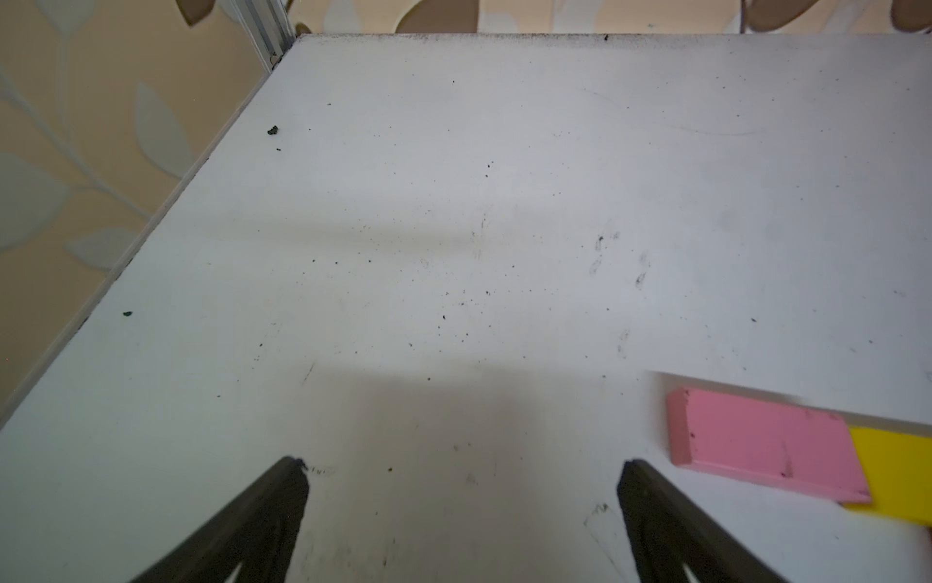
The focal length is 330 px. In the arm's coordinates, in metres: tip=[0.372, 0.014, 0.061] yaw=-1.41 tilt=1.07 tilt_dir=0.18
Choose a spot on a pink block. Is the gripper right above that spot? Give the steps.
Pink block: pixel (772, 444)
Going straight down, the gripper lands at: (469, 489)
Gap right in the image ≈ 0.118 m
Gap up in the image ≈ 0.011 m
Image right, in the arm's axes = (cos(yaw), sin(yaw)) = (cos(-1.41), sin(-1.41)) = (0.160, -0.987)
Image up, in the arm's axes = (-sin(yaw), cos(yaw)) = (0.987, 0.160)
Move = gap right × image right + gap up × image up = 0.118 × (0.160, -0.987) + 0.011 × (0.987, 0.160) = (0.030, -0.115) m
Target = tip + move = (0.372, 0.014) + (0.030, -0.115) = (0.402, -0.101) m
Distance to move = √(0.030² + (-0.115)²) = 0.119 m
Lined up (within 0.02 m)? 0.119 ≥ 0.02, so no
